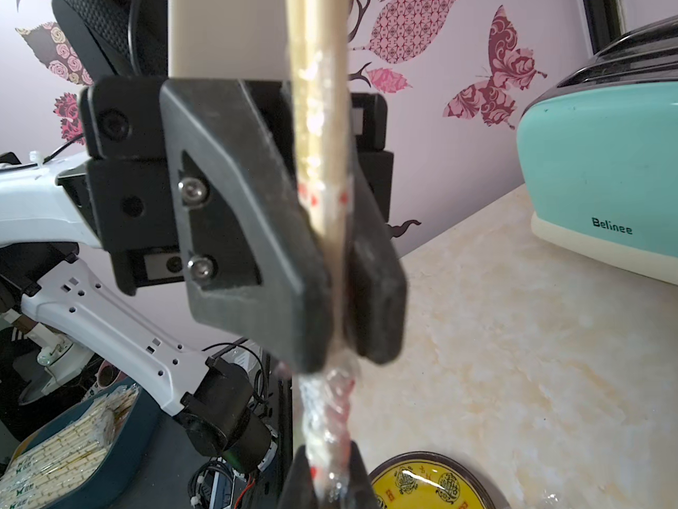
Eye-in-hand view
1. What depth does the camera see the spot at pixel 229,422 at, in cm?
The camera is 40.5 centimetres from the spot at pixel 229,422.
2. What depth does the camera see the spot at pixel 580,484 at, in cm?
The camera is 29.0 centimetres from the spot at pixel 580,484.
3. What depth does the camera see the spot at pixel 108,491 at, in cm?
The camera is 55.5 centimetres from the spot at pixel 108,491.
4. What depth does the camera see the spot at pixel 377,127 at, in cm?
The camera is 14.0 centimetres from the spot at pixel 377,127.
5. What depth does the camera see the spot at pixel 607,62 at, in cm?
The camera is 38.4 centimetres from the spot at pixel 607,62.
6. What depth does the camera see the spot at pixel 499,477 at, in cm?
The camera is 32.4 centimetres from the spot at pixel 499,477.
